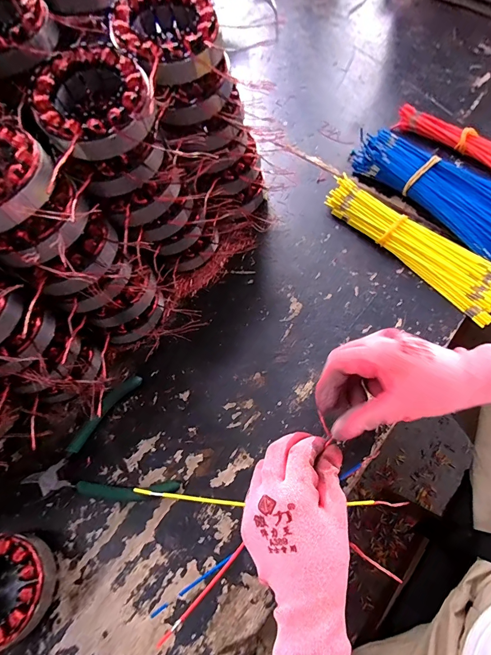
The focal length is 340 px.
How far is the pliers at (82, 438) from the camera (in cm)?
34.2
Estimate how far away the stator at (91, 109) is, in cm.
26.9
